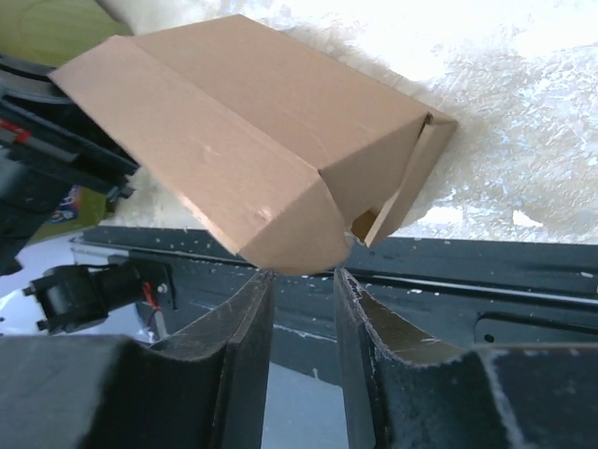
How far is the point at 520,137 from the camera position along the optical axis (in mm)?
223

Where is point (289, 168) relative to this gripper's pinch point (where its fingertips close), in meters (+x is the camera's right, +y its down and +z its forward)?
(-0.006, -0.043, 0.001)

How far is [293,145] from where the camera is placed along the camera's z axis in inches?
6.31

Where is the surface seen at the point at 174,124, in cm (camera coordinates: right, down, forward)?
(-6.1, -4.9, 17.0)

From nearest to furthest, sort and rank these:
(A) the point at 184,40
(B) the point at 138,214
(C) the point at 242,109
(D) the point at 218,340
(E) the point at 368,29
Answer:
1. (D) the point at 218,340
2. (C) the point at 242,109
3. (A) the point at 184,40
4. (E) the point at 368,29
5. (B) the point at 138,214

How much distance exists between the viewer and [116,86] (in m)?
0.196

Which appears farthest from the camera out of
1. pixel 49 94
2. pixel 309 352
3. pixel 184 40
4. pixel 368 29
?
pixel 309 352

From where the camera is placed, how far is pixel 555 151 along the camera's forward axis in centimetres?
21.3

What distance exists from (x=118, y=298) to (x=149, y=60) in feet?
1.409

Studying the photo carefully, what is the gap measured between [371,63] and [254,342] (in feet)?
0.798

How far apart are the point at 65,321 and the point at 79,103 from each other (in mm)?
379

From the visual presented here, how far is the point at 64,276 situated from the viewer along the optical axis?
485 mm

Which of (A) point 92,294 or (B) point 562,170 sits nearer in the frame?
(B) point 562,170

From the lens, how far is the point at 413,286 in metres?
0.292

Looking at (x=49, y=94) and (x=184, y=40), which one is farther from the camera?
(x=184, y=40)

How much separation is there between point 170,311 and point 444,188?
440 millimetres

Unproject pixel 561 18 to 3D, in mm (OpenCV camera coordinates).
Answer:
(139, -115, 198)

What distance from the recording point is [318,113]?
18.4 centimetres

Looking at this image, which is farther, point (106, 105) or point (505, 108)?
point (505, 108)

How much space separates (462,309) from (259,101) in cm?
20.3

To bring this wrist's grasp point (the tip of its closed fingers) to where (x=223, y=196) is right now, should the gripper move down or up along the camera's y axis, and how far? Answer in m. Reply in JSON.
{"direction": "up", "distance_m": 0.031}

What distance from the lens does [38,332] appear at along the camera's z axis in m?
0.449

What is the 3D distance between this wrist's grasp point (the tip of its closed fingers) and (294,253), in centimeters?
1.2

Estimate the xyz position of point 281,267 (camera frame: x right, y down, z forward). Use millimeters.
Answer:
(-10, 16, 155)

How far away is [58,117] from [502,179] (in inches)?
10.89

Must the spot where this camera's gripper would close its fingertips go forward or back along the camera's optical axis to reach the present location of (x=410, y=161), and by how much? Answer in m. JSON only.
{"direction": "forward", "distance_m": 0.070}

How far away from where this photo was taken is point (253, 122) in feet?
0.555
